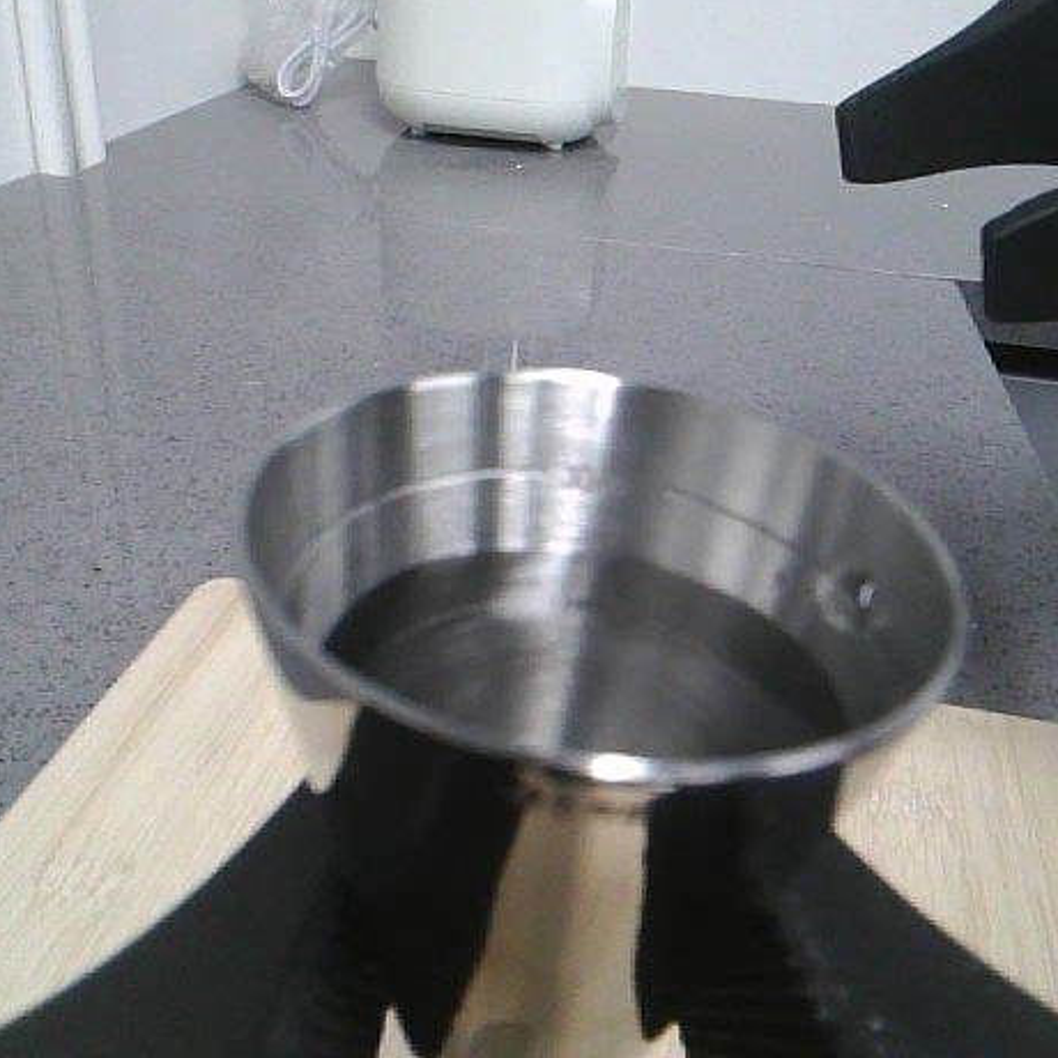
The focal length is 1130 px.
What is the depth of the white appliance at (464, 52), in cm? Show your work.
True size ≈ 21.2 cm
Edges: (376, 52), (626, 52)
Size in the image = 626 - 376 = 250 px
Depth = focal length × true size / size in the image = 1130 × 21.2 / 250 = 95.8 cm
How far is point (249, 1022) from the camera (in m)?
0.063
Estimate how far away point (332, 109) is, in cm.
105.5
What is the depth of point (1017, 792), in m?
0.290
